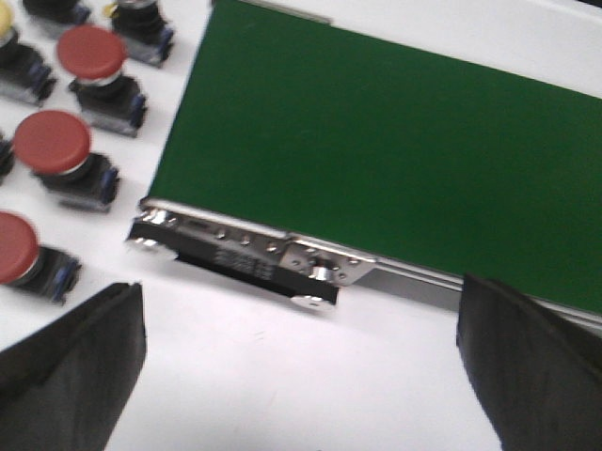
Along the camera's viewing axis, the spot at (112, 172) is 298 mm out.
From the spot at (112, 172) to the spot at (241, 409) it is 168 mm.
The spot at (291, 269) appears at a camera distance of 282 mm.
The front-to-back separation from the spot at (339, 185) back to the spot at (22, 34) is 83 mm.
The spot at (578, 284) is at a depth of 268 mm.
The Euclidean distance from the spot at (273, 426) to the spot at (291, 269) measures 95 mm.
Relative to the camera, the spot at (241, 409) sits at a depth of 282 mm.
The scene depth at the spot at (273, 426) is 282 mm.
